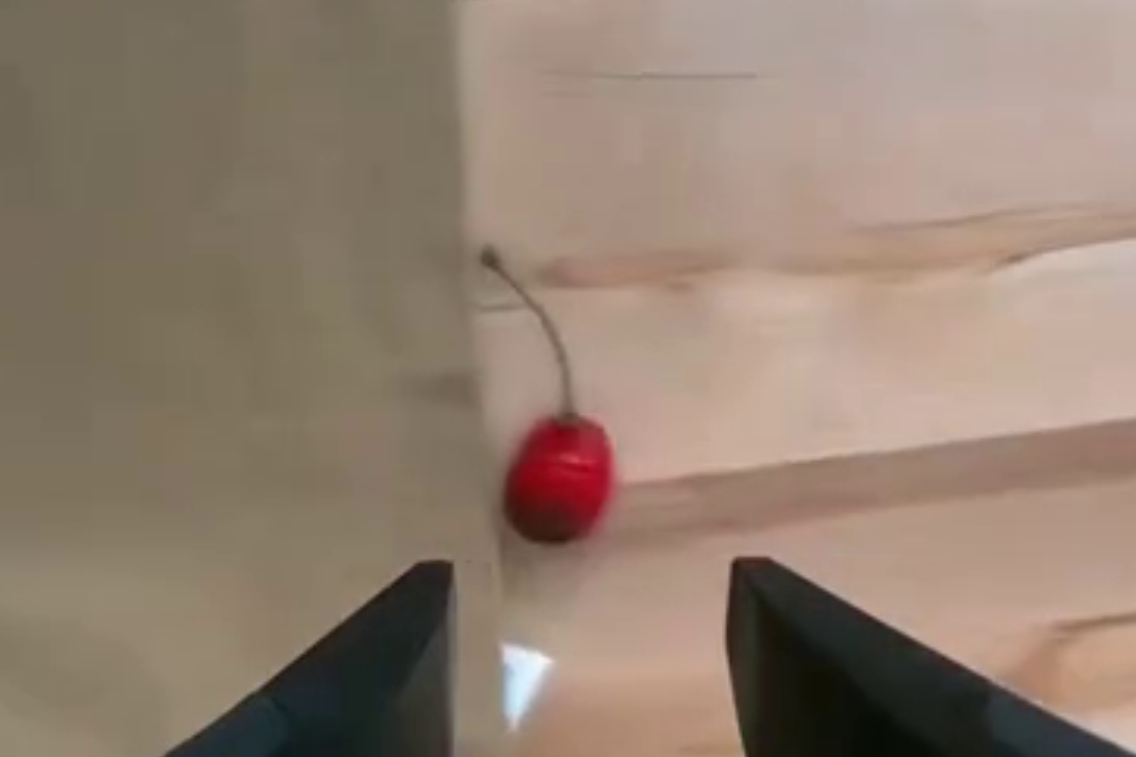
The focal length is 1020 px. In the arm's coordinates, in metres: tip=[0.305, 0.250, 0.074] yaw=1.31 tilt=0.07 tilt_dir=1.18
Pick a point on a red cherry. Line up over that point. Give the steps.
Red cherry: pixel (558, 477)
Spot straight below the gripper: (541, 367)
Error right in the image ≈ 0.001 m
Error up in the image ≈ -0.015 m
Image right, in the arm's axes = (cos(yaw), sin(yaw)) = (cos(1.31), sin(1.31)) = (0.258, 0.966)
Image up, in the arm's axes = (-sin(yaw), cos(yaw)) = (-0.966, 0.258)
Move = error right × image right + error up × image up = 0.001 × (0.258, 0.966) + (-0.015) × (-0.966, 0.258) = (0.015, -0.003) m
Target = tip + move = (0.305, 0.250) + (0.015, -0.003) = (0.320, 0.247) m
Distance to move = √(0.015² + (-0.003)²) = 0.015 m
Lined up to begin with (within 0.02 m)? 0.015 < 0.02, so yes
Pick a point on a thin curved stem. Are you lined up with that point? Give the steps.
Thin curved stem: pixel (486, 258)
Spot straight below the gripper: (541, 367)
Error right in the image ≈ -0.011 m
Error up in the image ≈ 0.020 m
Image right, in the arm's axes = (cos(yaw), sin(yaw)) = (cos(1.31), sin(1.31)) = (0.258, 0.966)
Image up, in the arm's axes = (-sin(yaw), cos(yaw)) = (-0.966, 0.258)
Move = error right × image right + error up × image up = -0.011 × (0.258, 0.966) + 0.020 × (-0.966, 0.258) = (-0.022, -0.005) m
Target = tip + move = (0.305, 0.250) + (-0.022, -0.005) = (0.283, 0.245) m
Distance to move = √((-0.022)² + (-0.005)²) = 0.023 m
Lined up (within 0.02 m)? 0.023 ≥ 0.02, so no
